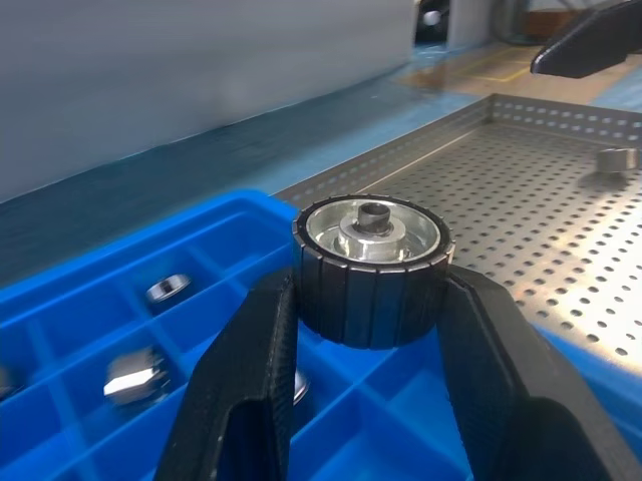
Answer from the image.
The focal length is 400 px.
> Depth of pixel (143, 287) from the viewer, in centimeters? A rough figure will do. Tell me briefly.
26 cm or so.
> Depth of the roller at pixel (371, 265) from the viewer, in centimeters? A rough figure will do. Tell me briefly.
8 cm or so.
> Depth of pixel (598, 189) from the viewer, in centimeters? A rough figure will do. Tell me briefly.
38 cm or so.
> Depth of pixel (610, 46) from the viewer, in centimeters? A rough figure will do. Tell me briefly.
17 cm or so.
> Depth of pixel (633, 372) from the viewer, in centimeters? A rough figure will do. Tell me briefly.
21 cm or so.
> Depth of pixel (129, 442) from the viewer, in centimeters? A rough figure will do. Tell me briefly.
17 cm or so.
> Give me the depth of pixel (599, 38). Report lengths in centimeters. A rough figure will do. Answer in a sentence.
The camera is 17 cm from pixel (599, 38).
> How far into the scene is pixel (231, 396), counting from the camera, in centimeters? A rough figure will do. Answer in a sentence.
I'd say 6 cm.
